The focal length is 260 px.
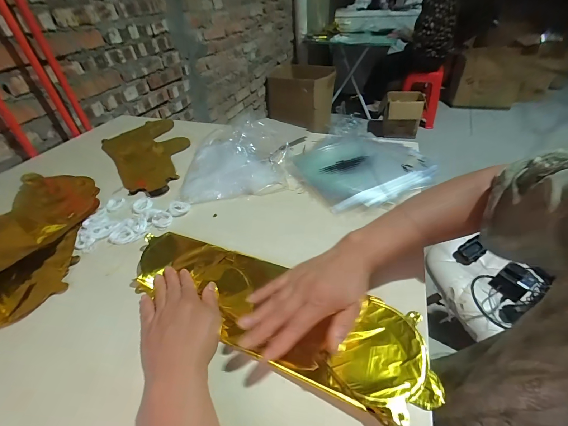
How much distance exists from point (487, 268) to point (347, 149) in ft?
1.881

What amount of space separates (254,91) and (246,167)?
1.635m

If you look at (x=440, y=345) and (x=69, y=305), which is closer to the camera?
(x=69, y=305)

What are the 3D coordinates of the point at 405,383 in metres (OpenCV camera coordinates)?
(0.127, 0.177, 0.275)

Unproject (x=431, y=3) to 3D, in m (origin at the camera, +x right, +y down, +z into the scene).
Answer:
(1.162, -1.651, 2.086)

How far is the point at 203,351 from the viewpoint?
0.285 m

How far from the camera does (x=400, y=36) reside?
2303 mm

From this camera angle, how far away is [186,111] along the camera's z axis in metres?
1.402

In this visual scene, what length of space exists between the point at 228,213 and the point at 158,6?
1191mm

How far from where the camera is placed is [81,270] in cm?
42.1

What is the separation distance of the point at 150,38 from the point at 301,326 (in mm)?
1342

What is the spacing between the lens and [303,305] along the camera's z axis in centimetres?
28.9

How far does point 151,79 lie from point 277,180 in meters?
0.971

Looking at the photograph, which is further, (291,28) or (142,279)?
(291,28)

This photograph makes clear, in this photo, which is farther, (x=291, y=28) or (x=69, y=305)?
(x=291, y=28)

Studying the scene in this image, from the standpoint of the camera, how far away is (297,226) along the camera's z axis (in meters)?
0.475

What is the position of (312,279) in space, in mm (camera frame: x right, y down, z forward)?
(32, 77, 303)

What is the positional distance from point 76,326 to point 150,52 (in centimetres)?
118.5

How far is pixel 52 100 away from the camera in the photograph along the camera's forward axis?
82.2 centimetres

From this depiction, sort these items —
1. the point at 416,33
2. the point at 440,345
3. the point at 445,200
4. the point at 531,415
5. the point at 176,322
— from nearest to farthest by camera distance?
the point at 531,415 < the point at 176,322 < the point at 445,200 < the point at 440,345 < the point at 416,33

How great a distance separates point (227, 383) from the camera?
0.947 ft

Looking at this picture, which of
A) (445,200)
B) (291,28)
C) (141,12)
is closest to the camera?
(445,200)

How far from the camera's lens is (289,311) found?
289 mm
